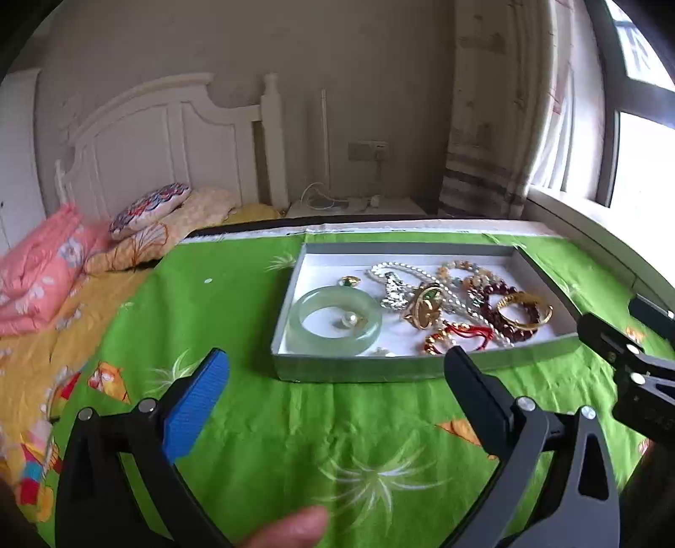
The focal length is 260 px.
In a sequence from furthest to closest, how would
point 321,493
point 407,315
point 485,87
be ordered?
point 485,87 > point 407,315 > point 321,493

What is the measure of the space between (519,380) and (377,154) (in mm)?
1008

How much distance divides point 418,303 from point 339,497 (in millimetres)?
183

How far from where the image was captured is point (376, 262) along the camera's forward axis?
32.6cm

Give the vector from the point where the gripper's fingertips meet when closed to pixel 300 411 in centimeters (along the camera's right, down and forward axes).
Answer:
(-2.5, 6.1, 3.8)

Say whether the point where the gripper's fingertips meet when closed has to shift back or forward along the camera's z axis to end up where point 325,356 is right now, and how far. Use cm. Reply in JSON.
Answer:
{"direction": "forward", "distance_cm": 3.9}

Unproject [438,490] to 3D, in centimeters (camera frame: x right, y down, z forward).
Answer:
(6.4, 13.2, 11.2)

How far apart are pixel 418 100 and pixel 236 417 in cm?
112.3

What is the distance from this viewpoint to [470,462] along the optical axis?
123 millimetres

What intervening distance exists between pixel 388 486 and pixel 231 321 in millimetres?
207

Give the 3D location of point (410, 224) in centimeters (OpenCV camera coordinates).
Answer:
(13.3, -9.5, 44.7)

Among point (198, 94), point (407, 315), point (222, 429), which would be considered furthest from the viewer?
point (198, 94)

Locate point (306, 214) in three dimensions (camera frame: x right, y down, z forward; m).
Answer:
(-0.112, -0.236, 0.950)

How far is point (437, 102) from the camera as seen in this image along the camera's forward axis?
81.6cm

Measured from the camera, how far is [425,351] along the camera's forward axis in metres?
0.210

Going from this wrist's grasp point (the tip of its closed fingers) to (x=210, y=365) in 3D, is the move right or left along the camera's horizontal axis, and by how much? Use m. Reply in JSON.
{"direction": "left", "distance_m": 0.050}

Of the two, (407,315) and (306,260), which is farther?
(306,260)

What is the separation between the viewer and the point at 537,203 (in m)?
0.531

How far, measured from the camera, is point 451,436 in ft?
0.468

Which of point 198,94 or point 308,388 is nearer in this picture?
point 308,388

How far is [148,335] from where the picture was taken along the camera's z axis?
0.738ft

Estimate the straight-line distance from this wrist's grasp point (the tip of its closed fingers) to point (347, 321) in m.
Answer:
0.110

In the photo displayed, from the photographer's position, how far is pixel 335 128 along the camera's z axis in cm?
94.2

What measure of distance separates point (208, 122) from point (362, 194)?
2.583 feet

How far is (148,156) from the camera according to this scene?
102.3 cm

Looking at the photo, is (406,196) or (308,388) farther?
(406,196)

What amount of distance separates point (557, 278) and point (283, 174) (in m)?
1.018
